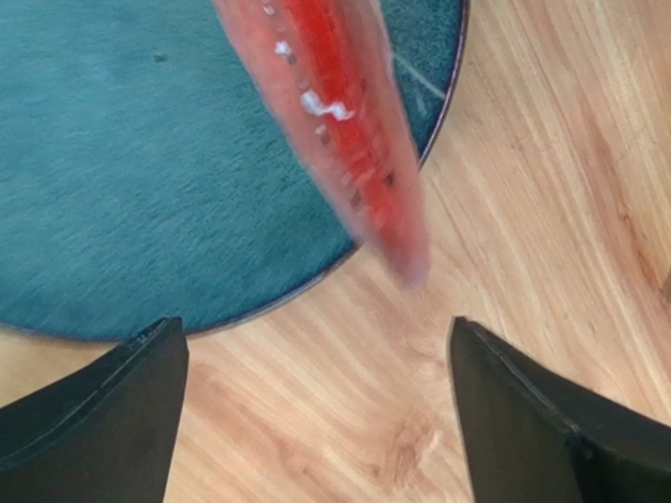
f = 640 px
Q1. Estimate depth: the watermelon slice seen at (326, 53). Not visible? Then just say "None".
A1. It's 15.0 centimetres away.

Q2. Any idea how far the spot at pixel (367, 381) is from the spot at pixel (606, 459)?
A2. Best guess: 21.8 centimetres.

Q3. Which one is less deep in the scene, the spot at pixel (190, 98) or the spot at pixel (654, 475)?
A3. The closer one is the spot at pixel (654, 475).

